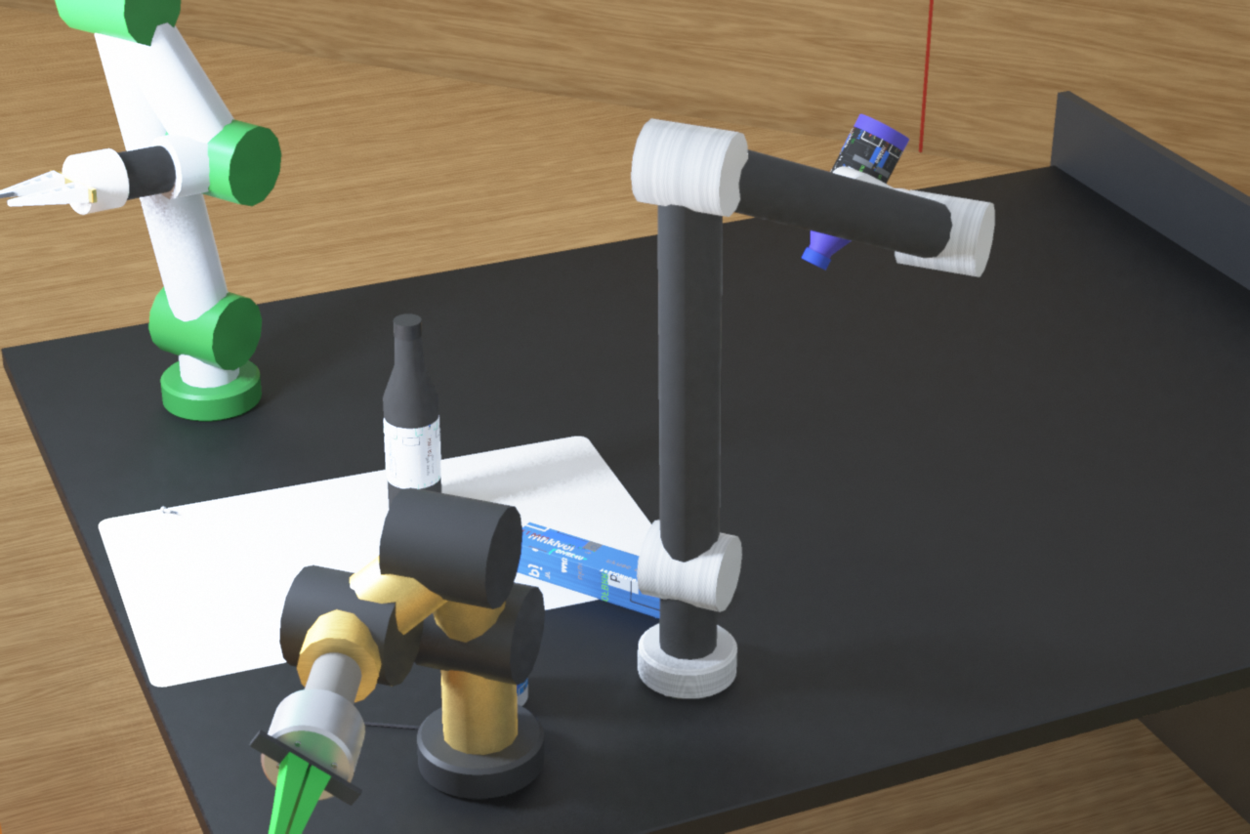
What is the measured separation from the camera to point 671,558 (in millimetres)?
2167

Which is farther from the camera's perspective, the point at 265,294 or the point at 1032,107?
the point at 1032,107

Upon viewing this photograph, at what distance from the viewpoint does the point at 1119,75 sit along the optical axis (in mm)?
5230

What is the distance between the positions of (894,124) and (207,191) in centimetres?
323.5

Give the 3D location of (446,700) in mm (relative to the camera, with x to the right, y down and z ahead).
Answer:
(-162, 258, 2073)

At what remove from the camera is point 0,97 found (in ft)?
19.04

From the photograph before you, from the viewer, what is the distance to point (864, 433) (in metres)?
2.69

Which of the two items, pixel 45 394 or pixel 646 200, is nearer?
pixel 646 200

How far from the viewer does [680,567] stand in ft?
7.10

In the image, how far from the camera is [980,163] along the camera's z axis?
17.908ft

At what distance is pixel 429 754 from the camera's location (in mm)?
2084

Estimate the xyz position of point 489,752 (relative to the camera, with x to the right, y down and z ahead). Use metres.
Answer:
(-0.124, 0.307, 2.084)

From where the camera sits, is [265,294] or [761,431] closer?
[761,431]

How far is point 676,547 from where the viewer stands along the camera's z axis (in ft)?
7.08

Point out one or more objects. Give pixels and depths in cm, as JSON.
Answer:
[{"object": "box", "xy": [584, 567], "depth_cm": 236.4}]

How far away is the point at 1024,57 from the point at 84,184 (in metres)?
3.32

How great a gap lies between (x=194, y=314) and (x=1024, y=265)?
114.5cm

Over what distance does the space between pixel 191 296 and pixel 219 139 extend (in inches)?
9.43
